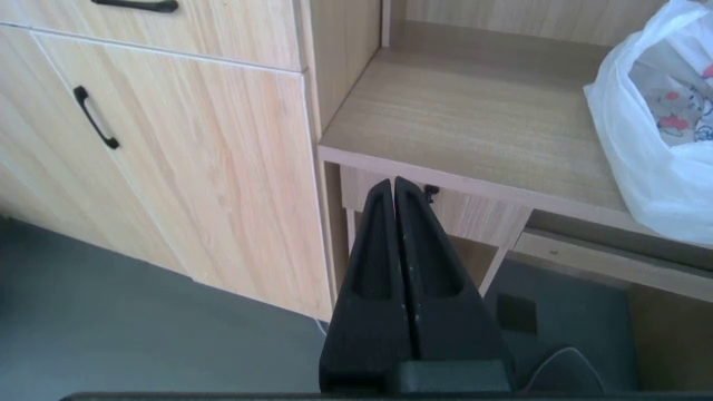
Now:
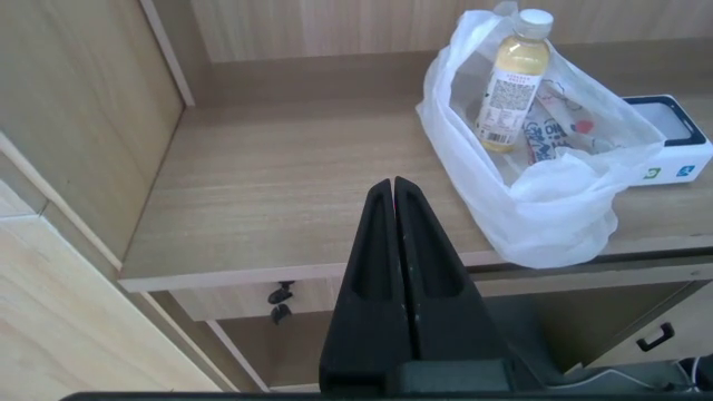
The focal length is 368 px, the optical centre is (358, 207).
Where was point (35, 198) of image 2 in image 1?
[302, 61]
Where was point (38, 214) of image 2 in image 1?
[301, 73]
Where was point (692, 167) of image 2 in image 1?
out of view
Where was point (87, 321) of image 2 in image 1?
[278, 176]
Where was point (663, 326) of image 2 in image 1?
out of view
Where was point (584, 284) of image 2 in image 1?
out of view
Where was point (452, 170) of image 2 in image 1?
[612, 132]
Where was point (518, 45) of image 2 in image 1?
out of view
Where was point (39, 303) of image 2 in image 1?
[260, 149]
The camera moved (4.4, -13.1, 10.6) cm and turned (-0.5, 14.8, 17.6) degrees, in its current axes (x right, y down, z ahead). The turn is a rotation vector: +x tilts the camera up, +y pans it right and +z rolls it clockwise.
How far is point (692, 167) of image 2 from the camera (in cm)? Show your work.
Match in image 1: out of view, so can't triangulate
Depth ~ 46.8 cm
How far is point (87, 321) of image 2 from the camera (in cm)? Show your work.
Match in image 1: (278, 176)
Lens distortion: small
Without the rotation = (278, 176) rotated by (0.5, -14.8, -17.6) degrees = (164, 213)
Parallax in y = 213 - 321 = -108 px
Pixels from centre = 213 - 207 = 6 px
Depth = (focal length * move down - pixels from centre * move ahead) / parallax = (368 * (-13.1) - 6 * 10.6) / (-108) = (-4820.8 - 63.6) / (-108) = -4884.4 / (-108) = 45.2 cm
